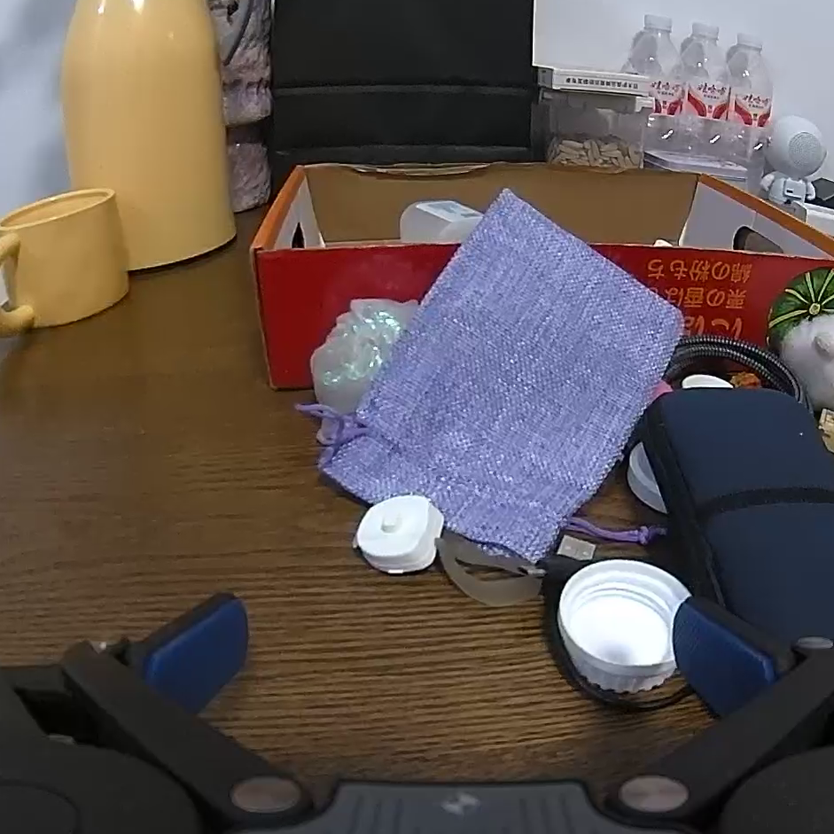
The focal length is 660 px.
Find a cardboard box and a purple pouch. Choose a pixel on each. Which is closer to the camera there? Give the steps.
Cardboard box: at (744, 279), depth ≈ 30.6 cm
Purple pouch: at (512, 392), depth ≈ 25.2 cm
Depths: 25.2 < 30.6
Closer to the camera: purple pouch
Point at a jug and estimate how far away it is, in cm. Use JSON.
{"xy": [143, 104], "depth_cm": 40.5}
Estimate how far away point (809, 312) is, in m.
0.322
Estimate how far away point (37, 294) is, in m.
0.371
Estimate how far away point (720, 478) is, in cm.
20.6
